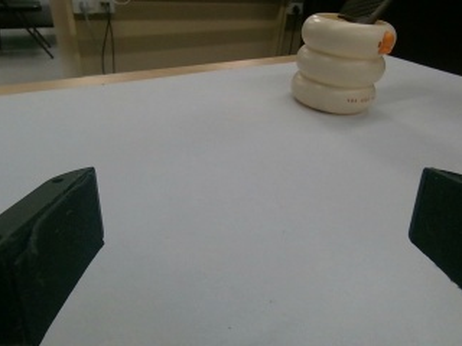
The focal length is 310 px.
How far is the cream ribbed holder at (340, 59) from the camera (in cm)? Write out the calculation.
Physical size ≈ 9.5 cm
Edge pixels: (333, 113), (350, 24)
Apparent size = √((350 - 333)² + (113 - 24)²) = 91 px
Distance = focal length · physical size / apparent size = 310 · 9.5 / 91 = 32.4 cm
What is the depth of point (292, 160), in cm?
28.2
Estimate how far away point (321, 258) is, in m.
0.19
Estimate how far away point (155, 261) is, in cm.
17.8
